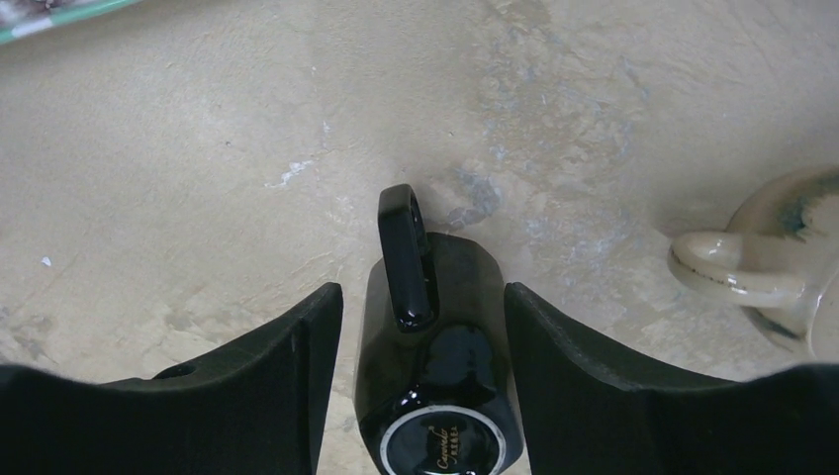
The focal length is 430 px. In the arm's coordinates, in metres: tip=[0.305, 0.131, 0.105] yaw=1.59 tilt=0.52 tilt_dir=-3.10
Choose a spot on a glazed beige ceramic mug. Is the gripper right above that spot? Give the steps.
Glazed beige ceramic mug: pixel (761, 266)
Spot straight below the gripper: (424, 251)
Gap right in the picture ≈ 0.159 m
Gap up in the picture ≈ -0.016 m
Picture right, in the arm's axes = (cos(yaw), sin(yaw)) = (cos(1.59), sin(1.59)) = (-0.019, 1.000)
Picture up, in the arm's axes = (-sin(yaw), cos(yaw)) = (-1.000, -0.019)
Move = gap right * picture right + gap up * picture up = 0.159 * (-0.019, 1.000) + (-0.016) * (-1.000, -0.019) = (0.013, 0.159) m
New position = tip + move = (0.305, 0.131) + (0.013, 0.159) = (0.318, 0.290) m
Distance to move = sqrt(0.013^2 + 0.159^2) = 0.160 m
Lined up (within 0.02 m)? 0.160 >= 0.02, so no
